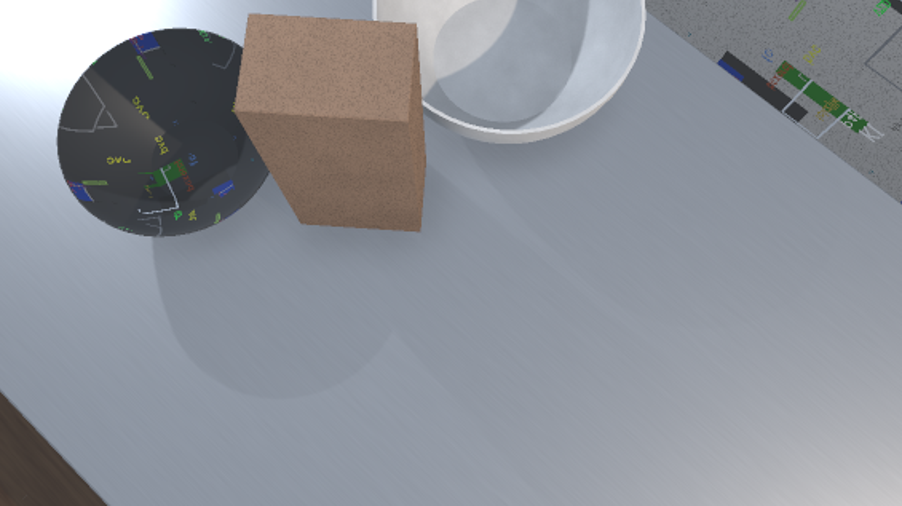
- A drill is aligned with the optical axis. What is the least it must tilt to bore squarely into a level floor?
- 14 degrees
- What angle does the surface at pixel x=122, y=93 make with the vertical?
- 36 degrees
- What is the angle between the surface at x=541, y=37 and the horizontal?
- 0 degrees
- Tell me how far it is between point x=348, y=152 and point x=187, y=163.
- 23.7 cm
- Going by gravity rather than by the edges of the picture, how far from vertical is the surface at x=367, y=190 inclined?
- 0 degrees
